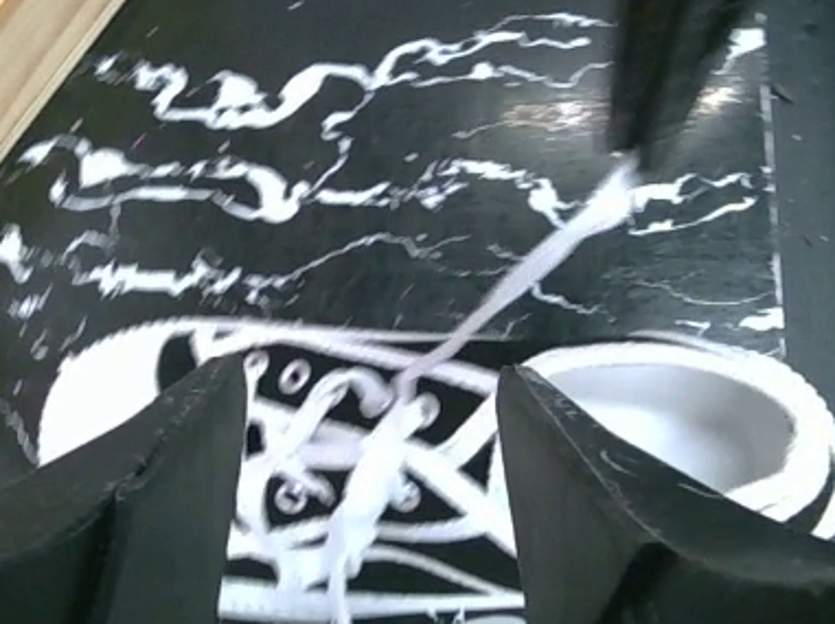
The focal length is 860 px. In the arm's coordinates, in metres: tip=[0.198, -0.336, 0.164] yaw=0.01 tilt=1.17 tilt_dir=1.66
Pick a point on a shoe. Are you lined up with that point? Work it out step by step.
Shoe: pixel (369, 500)
Going straight down, the gripper lands at: (425, 437)
Offset right in the picture ≈ -0.016 m
Offset up in the picture ≈ -0.015 m
Picture right, in the arm's axes = (cos(yaw), sin(yaw)) = (cos(0.01), sin(0.01)) = (1.000, 0.010)
Picture up, in the arm's axes = (-sin(yaw), cos(yaw)) = (-0.010, 1.000)
Move = offset right · picture right + offset up · picture up = -0.016 · (1.000, 0.010) + (-0.015) · (-0.010, 1.000) = (-0.016, -0.015) m
Target = tip + move = (0.198, -0.336) + (-0.016, -0.015) = (0.182, -0.351) m
Distance to move = √((-0.016)² + (-0.015)²) = 0.022 m
Lined up (within 0.02 m)? 0.022 ≥ 0.02, so no
